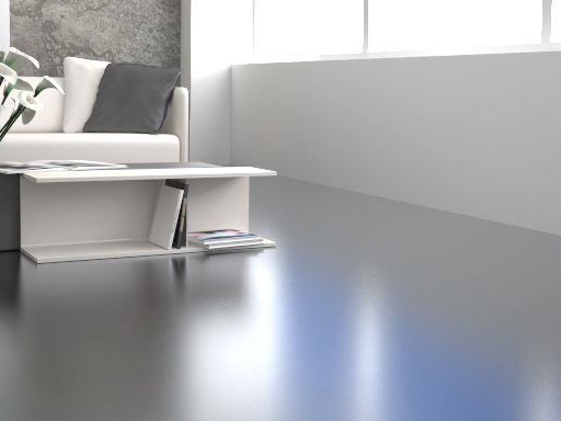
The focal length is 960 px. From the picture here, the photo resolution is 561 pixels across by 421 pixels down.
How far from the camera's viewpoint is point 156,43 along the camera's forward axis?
839 cm

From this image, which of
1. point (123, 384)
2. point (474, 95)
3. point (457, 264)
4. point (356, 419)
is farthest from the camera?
point (474, 95)

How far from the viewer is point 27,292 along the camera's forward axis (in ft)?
10.4

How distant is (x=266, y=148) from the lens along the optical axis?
25.3 feet

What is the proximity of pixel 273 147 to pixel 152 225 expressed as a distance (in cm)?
358

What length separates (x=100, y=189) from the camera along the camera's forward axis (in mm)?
4039

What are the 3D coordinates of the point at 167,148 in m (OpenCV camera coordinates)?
(-0.66, -0.37, 5.77)

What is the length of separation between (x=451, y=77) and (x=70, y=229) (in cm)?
233

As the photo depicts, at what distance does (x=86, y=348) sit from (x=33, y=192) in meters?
1.56

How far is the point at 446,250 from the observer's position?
4019 mm

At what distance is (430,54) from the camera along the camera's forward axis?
229 inches

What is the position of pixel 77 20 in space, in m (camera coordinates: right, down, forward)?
(-1.66, -1.57, 8.11)

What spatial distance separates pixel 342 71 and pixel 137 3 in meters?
2.57

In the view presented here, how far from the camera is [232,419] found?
1967 mm

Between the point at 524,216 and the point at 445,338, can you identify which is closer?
the point at 445,338

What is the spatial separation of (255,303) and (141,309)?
0.34 metres

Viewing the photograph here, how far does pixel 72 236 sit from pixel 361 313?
5.16 feet

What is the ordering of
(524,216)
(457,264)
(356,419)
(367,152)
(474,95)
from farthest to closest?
(367,152)
(474,95)
(524,216)
(457,264)
(356,419)

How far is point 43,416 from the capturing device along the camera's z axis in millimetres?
2000

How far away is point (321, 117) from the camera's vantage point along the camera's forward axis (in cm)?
678

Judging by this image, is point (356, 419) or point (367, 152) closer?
point (356, 419)

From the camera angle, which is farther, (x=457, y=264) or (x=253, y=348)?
(x=457, y=264)

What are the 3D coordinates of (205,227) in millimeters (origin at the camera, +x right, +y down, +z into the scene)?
(-322, 72, 4257)
